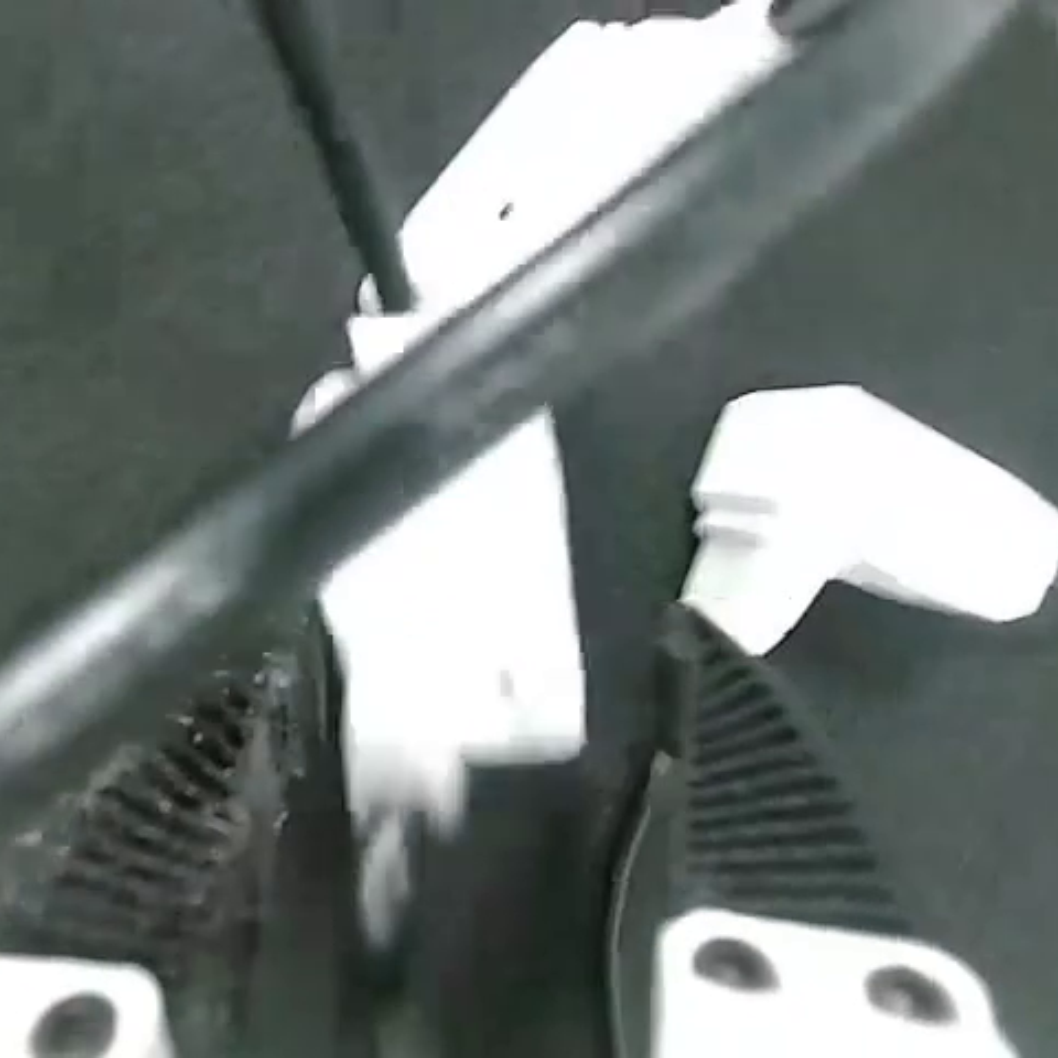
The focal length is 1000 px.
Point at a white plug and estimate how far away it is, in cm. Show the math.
Pixel: (823, 486)
Edges: (853, 386), (881, 594)
Apparent size = √((881 − 853)² + (594 − 386)²) = 210 px
True size ≈ 3.4 cm
Depth = focal length × true size ÷ apparent size = 1000 × 3.4 ÷ 210 = 16.2 cm
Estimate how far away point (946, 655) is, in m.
0.184
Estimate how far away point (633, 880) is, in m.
0.162
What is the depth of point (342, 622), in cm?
12.8
